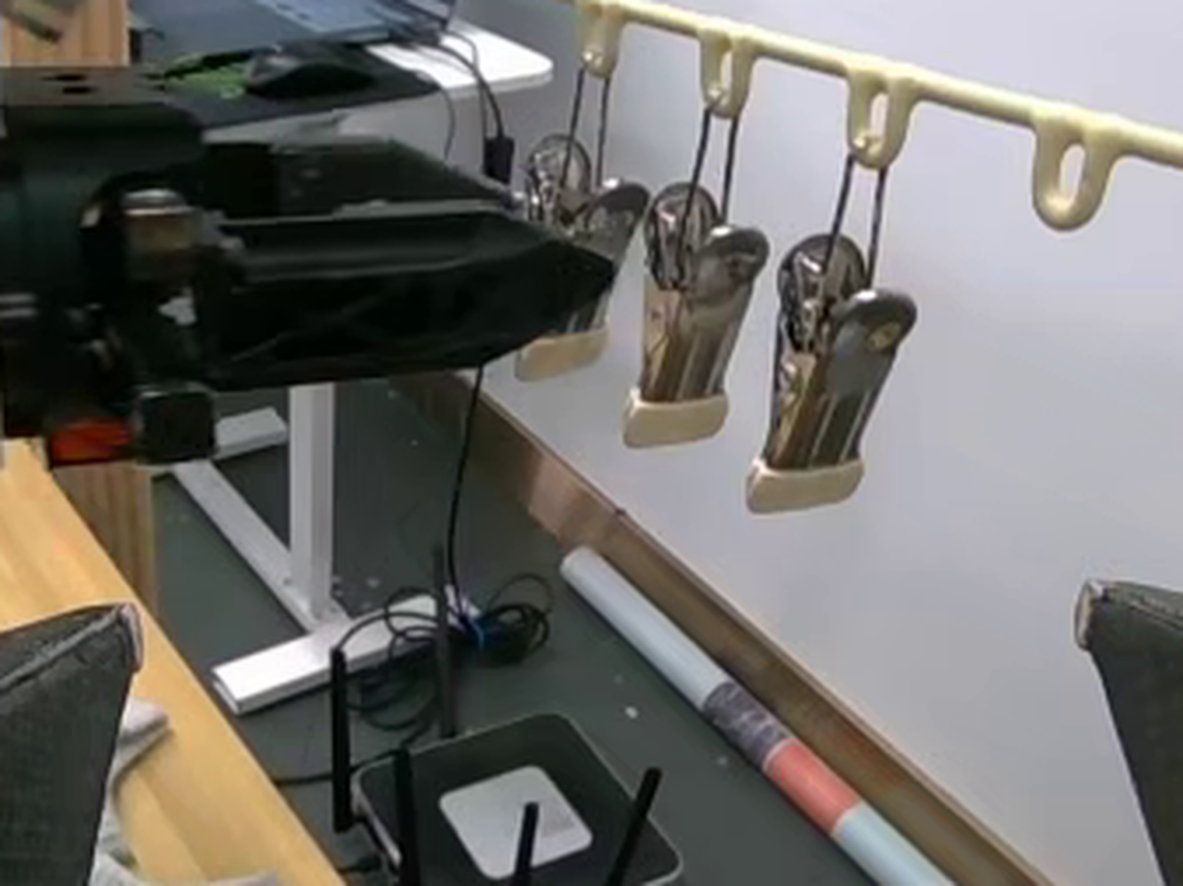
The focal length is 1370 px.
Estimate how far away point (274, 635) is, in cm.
146.0
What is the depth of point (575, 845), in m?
1.18
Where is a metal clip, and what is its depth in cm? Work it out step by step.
Position in the image: (838, 334)
Opposite edges: (778, 334), (896, 351)
Span in the image = sqrt((896 - 778)**2 + (351 - 334)**2) = 119 px
Real span ~ 2.3 cm
Distance from the camera = focal length * real span / span in the image = 1370 * 2.3 / 119 = 26.5 cm
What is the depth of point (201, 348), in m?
0.23
